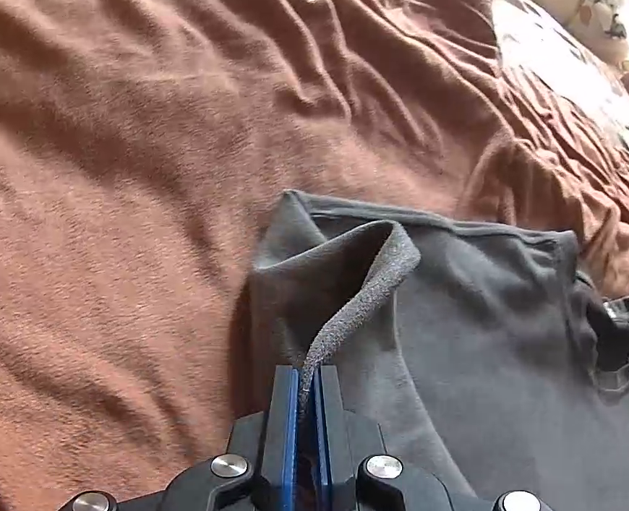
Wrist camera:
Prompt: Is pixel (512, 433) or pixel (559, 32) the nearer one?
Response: It looks like pixel (512, 433) is nearer.

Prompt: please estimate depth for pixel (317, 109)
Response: Maybe 257 mm.

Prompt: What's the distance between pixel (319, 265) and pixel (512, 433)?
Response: About 161 mm apart.

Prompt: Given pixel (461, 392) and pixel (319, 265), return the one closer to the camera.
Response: Pixel (319, 265) is closer.

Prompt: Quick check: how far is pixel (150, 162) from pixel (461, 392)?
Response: About 199 mm apart.

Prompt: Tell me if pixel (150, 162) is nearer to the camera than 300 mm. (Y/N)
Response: Y

